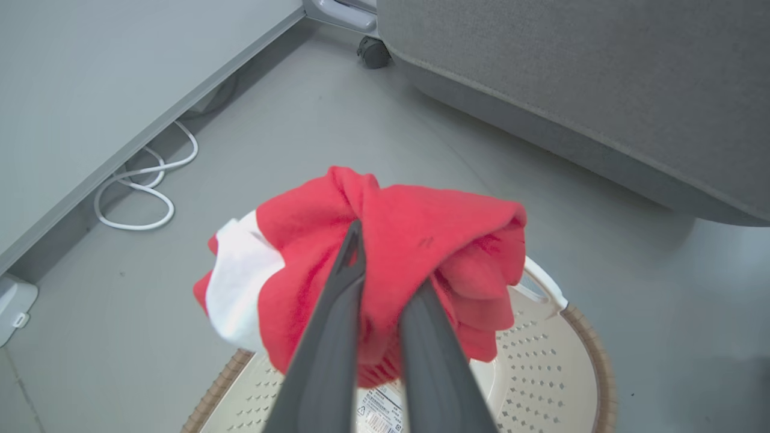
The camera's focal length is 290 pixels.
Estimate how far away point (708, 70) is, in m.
0.217
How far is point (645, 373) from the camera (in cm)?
31.2
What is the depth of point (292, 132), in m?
0.516
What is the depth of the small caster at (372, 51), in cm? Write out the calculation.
Actual size ~ 6.4 cm
Endpoints: (362, 38), (383, 66)
Apparent size = sqrt((383 - 362)**2 + (66 - 38)**2) = 35 px
Distance = focal length * actual size / apparent size = 290 * 6.4 / 35 = 53.0 cm
